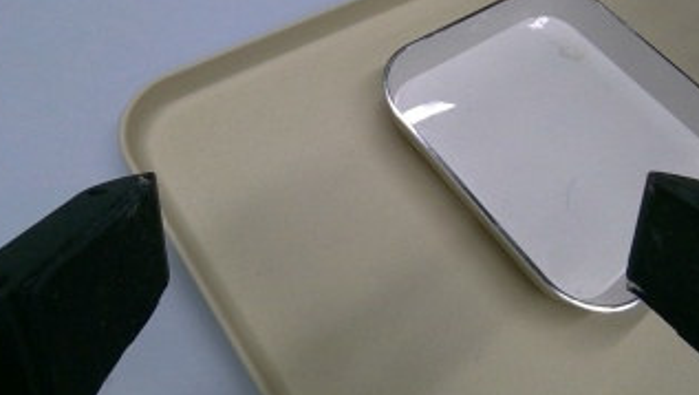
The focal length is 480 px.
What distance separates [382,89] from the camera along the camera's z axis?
238 mm

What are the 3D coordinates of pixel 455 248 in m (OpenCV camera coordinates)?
(0.046, 0.022, 0.205)

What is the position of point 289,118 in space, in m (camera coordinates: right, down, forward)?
(-0.028, -0.037, 0.224)

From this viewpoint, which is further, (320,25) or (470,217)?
(320,25)

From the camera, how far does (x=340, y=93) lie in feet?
0.768

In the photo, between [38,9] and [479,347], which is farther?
[38,9]

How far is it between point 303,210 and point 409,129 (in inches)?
2.43

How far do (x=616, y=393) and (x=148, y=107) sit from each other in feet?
0.748

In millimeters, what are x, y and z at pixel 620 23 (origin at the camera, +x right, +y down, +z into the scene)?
(157, -101, 269)

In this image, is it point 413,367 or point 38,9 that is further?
point 38,9

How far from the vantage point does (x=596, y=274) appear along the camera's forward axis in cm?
20.7

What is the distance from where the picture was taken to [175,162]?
206 millimetres

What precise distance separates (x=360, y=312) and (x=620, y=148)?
161mm

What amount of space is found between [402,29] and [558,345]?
0.174 metres

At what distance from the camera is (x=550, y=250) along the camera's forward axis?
0.210 meters

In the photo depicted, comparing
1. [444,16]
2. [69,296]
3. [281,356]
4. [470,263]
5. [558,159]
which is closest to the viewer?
[69,296]

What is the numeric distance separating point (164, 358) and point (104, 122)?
109mm

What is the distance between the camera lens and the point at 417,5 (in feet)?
0.879

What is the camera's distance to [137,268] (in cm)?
8.1

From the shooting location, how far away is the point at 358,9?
25.3cm

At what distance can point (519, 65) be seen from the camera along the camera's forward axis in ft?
0.847

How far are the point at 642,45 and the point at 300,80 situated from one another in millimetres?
192

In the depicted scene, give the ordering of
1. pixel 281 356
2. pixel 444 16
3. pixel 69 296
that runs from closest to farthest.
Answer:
pixel 69 296
pixel 281 356
pixel 444 16
